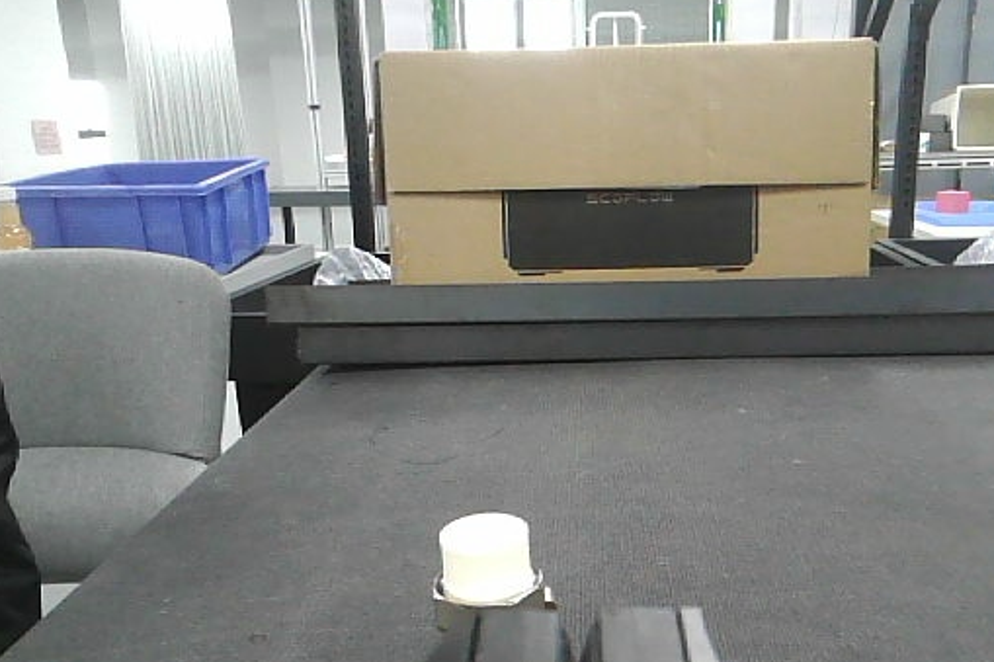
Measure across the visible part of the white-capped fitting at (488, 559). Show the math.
True size ≈ 3.3 cm
Edge pixels: (440, 559), (532, 559)
Size in the image = 532 − 440 = 92 px
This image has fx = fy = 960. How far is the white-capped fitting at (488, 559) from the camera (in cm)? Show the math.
Distance from the camera = focal length × true size / size in the image = 960 × 3.3 / 92 = 34.4 cm
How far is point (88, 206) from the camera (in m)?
1.414
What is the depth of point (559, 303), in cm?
88.2
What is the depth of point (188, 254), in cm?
143.9
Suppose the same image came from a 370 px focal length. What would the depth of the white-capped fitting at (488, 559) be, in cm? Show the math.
Distance from the camera = focal length × true size / size in the image = 370 × 3.3 / 92 = 13.3 cm
